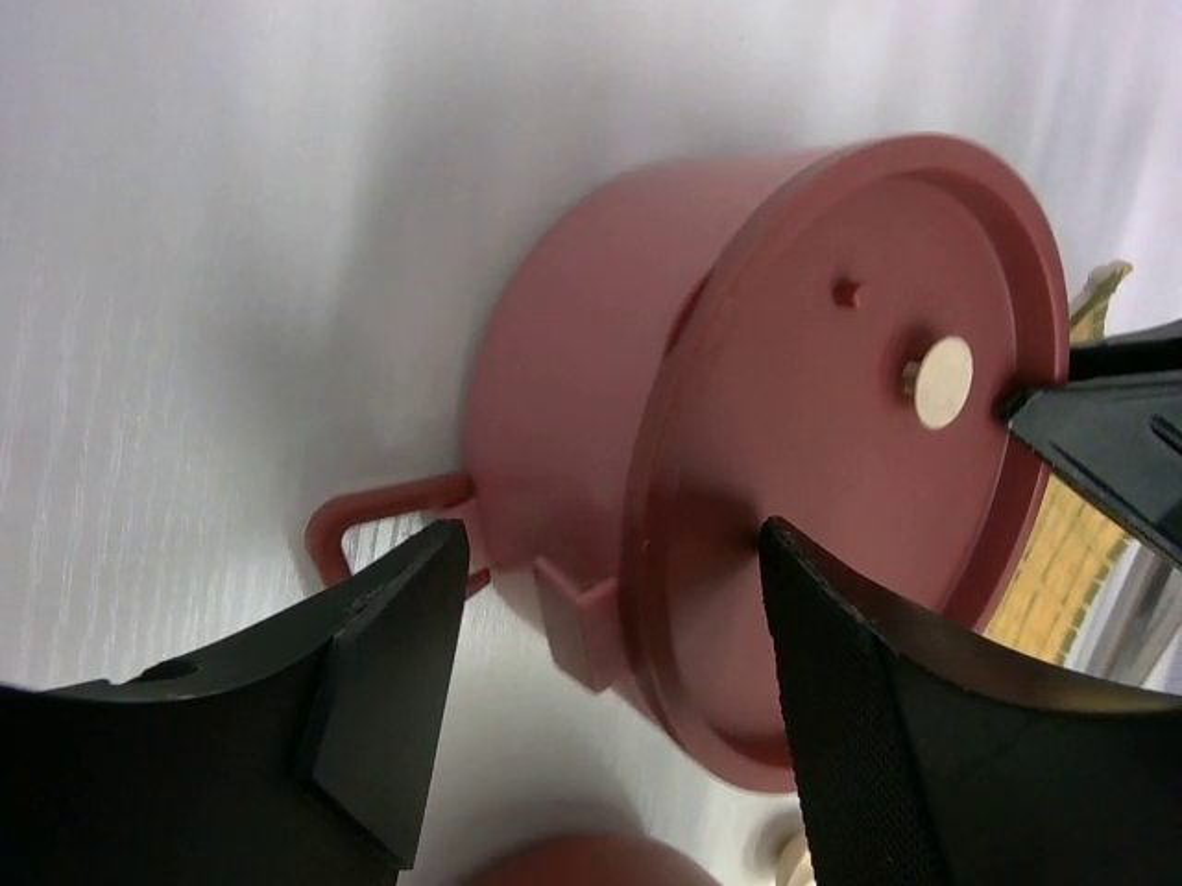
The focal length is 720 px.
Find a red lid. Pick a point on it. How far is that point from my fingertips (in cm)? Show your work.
Where the fingertips would meet: at (605, 537), depth ≈ 14.9 cm
Red lid: at (900, 248), depth ≈ 14.9 cm
Forward = object depth − fingertip depth = 14.9 − 14.9 = 0.0 cm
Right of the fingertips ≈ 6.1 cm
Down from the fingertips ≈ -6.0 cm
Total distance = √(forward² + right² + down²) = √(0.0² + 6.1² + (-6.0)²) = 8.6 cm
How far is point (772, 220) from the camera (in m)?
0.12
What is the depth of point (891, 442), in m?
0.17
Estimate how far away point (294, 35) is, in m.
0.13
